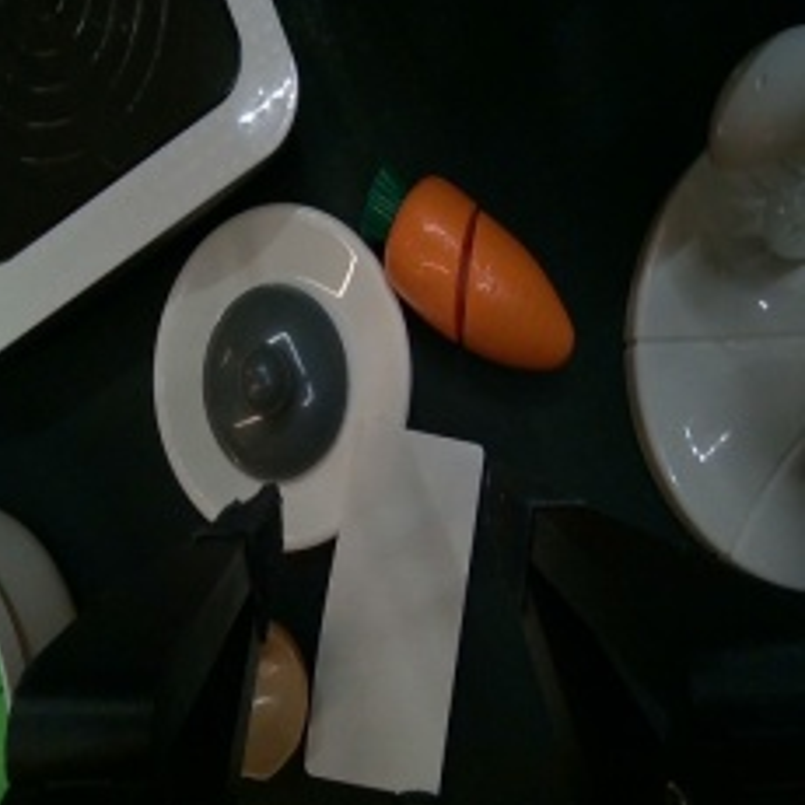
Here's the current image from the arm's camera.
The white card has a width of 5.2 cm.
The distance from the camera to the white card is 21.4 cm.
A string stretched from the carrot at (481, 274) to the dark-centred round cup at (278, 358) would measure 7.7 cm.
